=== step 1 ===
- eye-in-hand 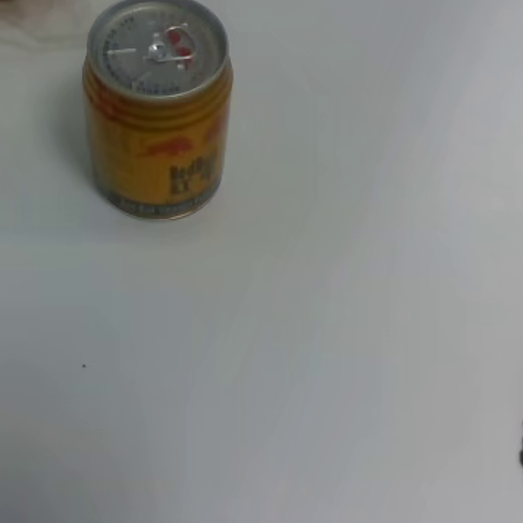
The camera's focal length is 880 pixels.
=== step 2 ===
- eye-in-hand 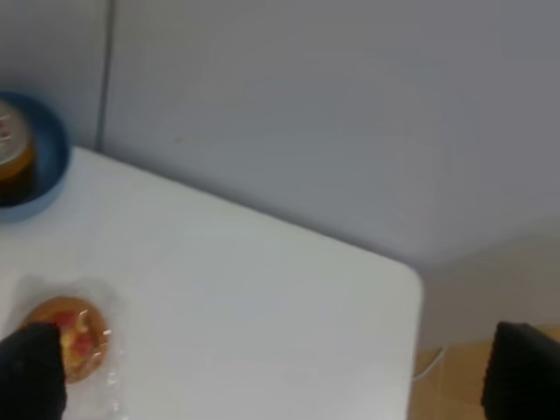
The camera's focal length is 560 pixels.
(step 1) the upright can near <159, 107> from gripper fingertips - 247 mm
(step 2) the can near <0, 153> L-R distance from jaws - Left: 216 mm
